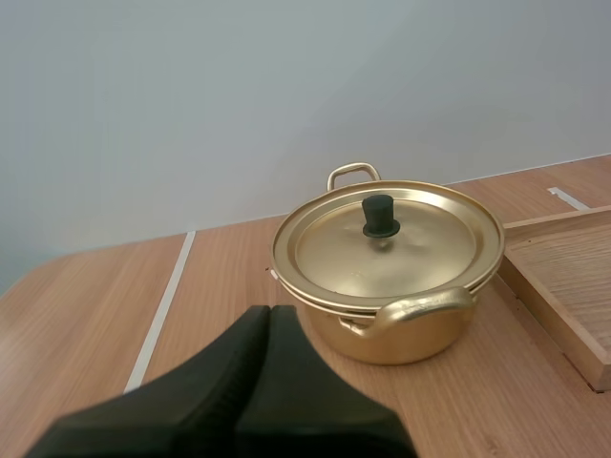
For the log: distance between the pot located at (396, 324) and pixel (34, 214)? Tell me briefly.
Best guess: 0.485 m.
Which is farther away in this picture, pixel (353, 141) or the pot located at (396, 324)? Tell me briefly.
My answer is pixel (353, 141).
I'd like the distance from the camera to pixel (563, 308). Tell me briefly.
It's about 0.253 m away.
Roughly how far is pixel (330, 285) from pixel (568, 327) in the actual scene? Tell me briefly.
It comes to 0.158 m.
What's the straight distance from pixel (563, 308) over to pixel (207, 218)? Tell me briefly.
They're about 0.397 m apart.
